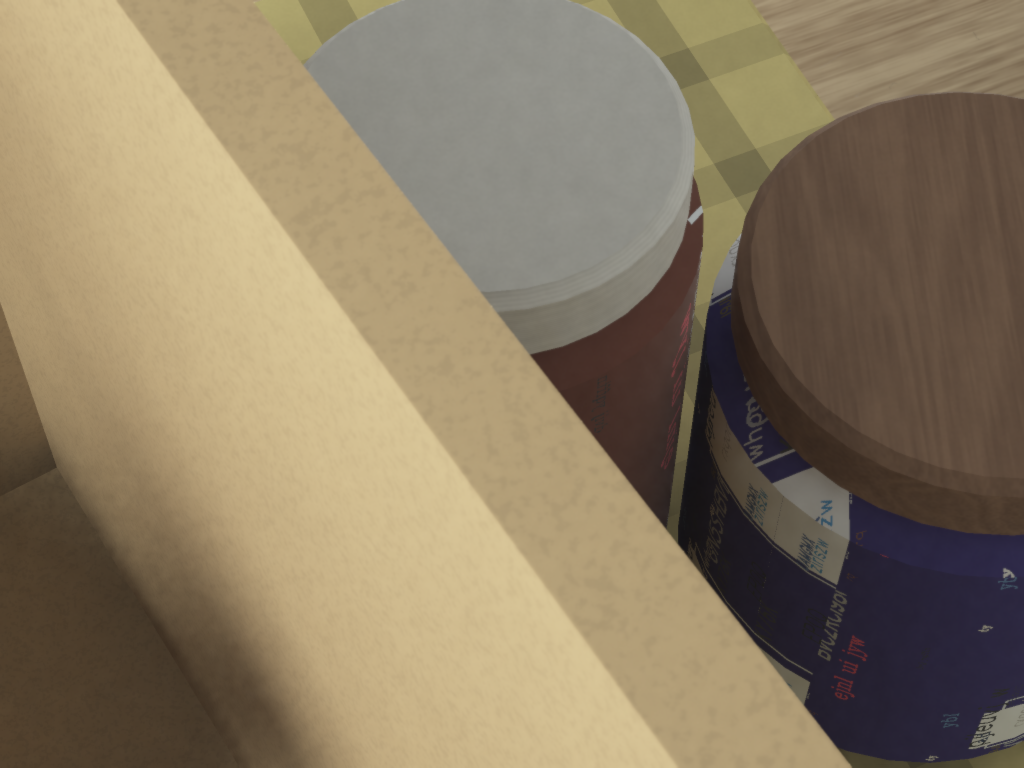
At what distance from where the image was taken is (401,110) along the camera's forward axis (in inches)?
11.81

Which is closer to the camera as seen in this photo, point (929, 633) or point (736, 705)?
point (736, 705)

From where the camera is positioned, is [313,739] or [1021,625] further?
[1021,625]

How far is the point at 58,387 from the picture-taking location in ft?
1.145

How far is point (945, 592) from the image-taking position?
1.055ft

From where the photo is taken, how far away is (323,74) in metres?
0.304

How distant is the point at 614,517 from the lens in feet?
0.508

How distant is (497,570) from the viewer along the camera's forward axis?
16.1cm

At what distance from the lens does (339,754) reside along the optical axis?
0.886ft

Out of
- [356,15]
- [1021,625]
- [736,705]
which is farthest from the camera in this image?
[356,15]

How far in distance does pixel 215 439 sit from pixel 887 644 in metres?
0.140

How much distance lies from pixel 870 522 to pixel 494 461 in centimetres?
17.1

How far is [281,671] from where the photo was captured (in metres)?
0.280

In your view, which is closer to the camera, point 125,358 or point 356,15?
point 125,358

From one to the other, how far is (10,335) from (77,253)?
0.112m

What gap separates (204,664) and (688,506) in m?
0.090

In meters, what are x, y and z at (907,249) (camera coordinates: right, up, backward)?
(0.061, 0.021, -0.325)

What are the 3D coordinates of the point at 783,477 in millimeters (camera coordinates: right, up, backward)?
(42, -14, -324)

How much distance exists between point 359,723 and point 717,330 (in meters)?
0.117

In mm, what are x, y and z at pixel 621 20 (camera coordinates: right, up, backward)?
(25, 83, -481)

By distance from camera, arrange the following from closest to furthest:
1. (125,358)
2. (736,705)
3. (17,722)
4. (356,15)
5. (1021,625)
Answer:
1. (736,705)
2. (125,358)
3. (1021,625)
4. (17,722)
5. (356,15)

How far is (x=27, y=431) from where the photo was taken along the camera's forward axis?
39.7cm
